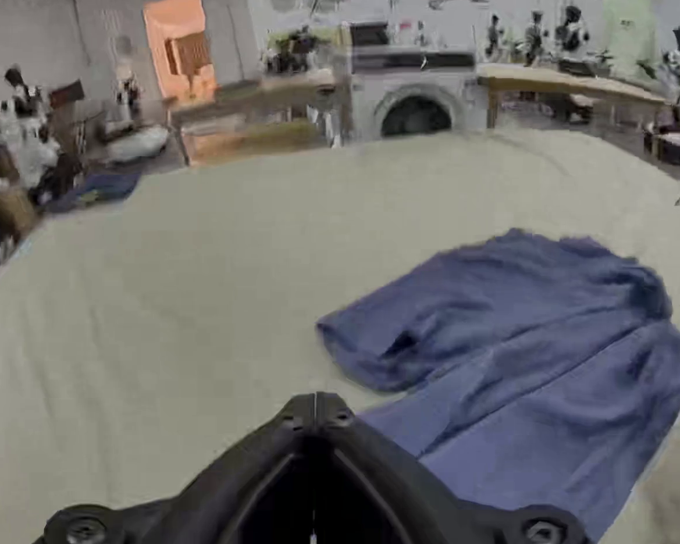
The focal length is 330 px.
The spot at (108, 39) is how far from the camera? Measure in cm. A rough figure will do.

359 centimeters

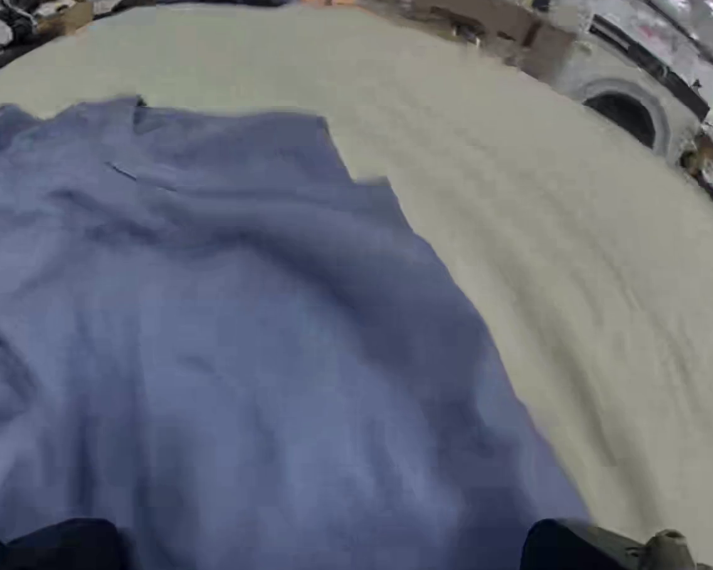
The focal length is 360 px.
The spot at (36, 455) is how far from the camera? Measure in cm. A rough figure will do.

7 centimeters

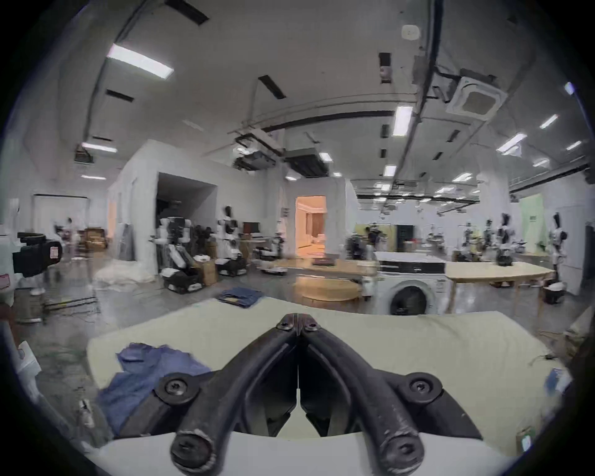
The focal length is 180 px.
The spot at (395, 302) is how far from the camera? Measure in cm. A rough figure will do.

123 centimeters

